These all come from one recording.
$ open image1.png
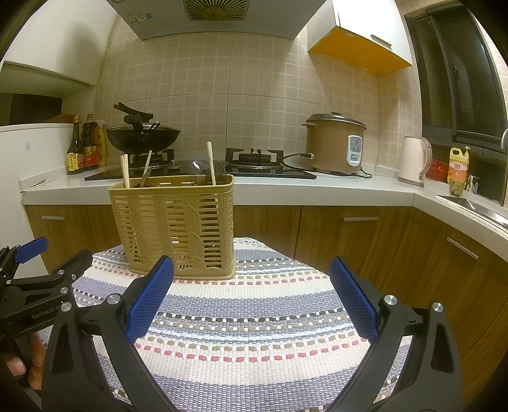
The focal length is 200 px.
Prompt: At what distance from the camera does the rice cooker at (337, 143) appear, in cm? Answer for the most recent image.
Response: 68.2 cm

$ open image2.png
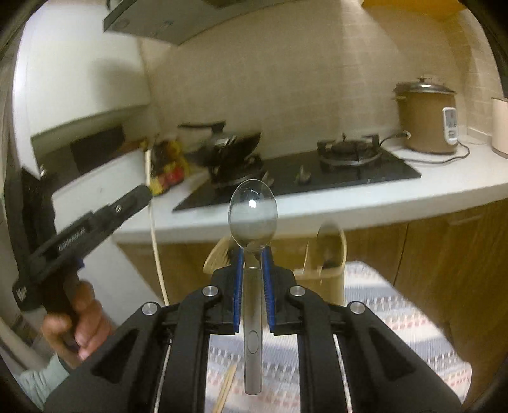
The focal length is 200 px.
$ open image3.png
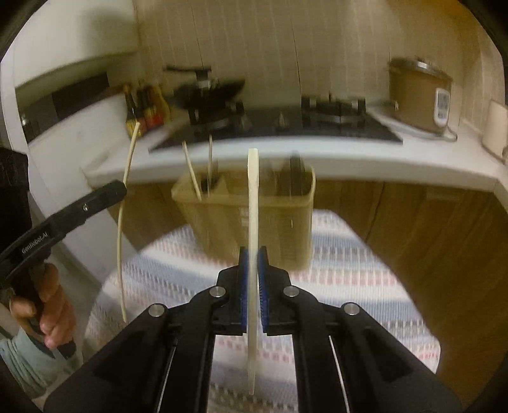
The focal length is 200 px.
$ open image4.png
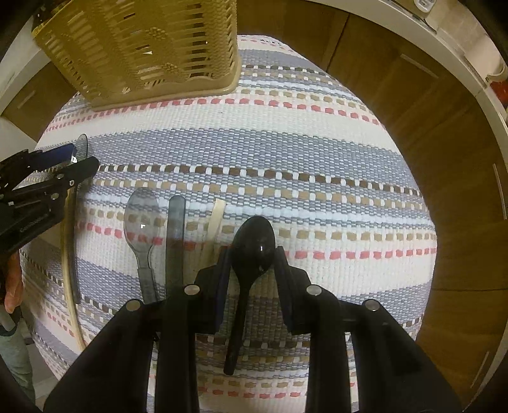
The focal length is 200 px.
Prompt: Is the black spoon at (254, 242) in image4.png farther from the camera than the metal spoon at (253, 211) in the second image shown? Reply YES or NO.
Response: NO

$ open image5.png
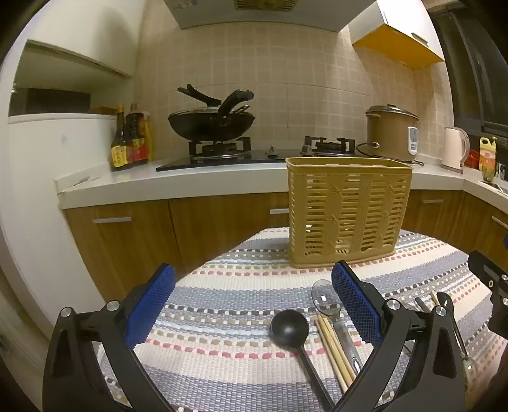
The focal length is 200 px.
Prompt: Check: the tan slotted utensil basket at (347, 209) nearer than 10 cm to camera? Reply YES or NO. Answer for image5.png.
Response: NO

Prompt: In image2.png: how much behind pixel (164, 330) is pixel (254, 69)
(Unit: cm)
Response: 68.5 cm

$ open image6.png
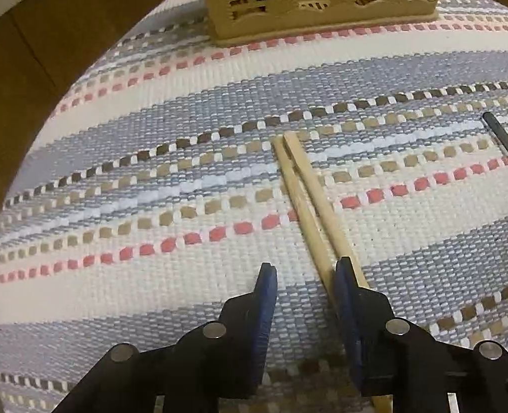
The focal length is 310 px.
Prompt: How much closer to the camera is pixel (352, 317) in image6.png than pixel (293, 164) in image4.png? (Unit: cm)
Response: 6.2 cm

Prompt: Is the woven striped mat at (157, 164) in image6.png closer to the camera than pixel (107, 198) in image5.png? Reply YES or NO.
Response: YES

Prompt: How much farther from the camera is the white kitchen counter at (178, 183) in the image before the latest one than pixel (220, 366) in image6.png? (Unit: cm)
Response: 31.3 cm

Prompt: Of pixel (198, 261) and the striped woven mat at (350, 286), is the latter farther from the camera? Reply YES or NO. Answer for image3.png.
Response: NO

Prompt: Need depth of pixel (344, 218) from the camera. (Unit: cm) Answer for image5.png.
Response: 23.5 cm

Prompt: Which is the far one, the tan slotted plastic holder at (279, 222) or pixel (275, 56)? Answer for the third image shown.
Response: pixel (275, 56)

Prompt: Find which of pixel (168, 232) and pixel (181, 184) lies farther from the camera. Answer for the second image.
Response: pixel (181, 184)

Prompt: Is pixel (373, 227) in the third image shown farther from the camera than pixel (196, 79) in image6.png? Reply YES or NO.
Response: YES

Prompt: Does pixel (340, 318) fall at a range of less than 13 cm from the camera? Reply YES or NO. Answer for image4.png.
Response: YES

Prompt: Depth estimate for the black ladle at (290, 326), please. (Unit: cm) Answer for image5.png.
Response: 16.0 cm

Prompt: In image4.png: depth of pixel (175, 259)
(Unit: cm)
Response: 12.8 cm

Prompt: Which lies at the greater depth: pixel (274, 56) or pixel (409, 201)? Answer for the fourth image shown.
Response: pixel (274, 56)

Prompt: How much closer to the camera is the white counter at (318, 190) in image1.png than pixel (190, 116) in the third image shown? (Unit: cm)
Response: 22.4 cm

